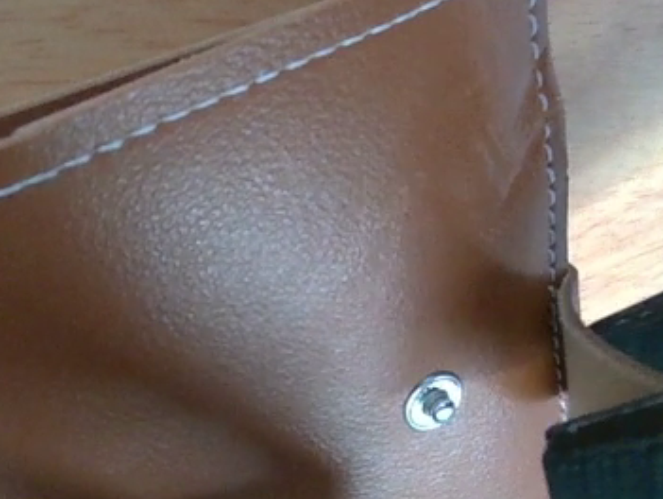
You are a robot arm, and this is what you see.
What's the z-distance of the point at (184, 496) from the camera?

0.083 meters

how far is the point at (244, 392) from the point at (184, 496) in real life

0.015 meters

Where along the depth axis is the point at (371, 16), counting from the camera?

0.073 meters

The point at (123, 363) — depth?

0.072 meters

How far away does the point at (340, 346) sit from the point where this was shot?

0.085 meters

How far from the point at (340, 346) is the point at (65, 284)?

0.033 meters

The point at (229, 469) and the point at (371, 16): distance?

0.052 meters

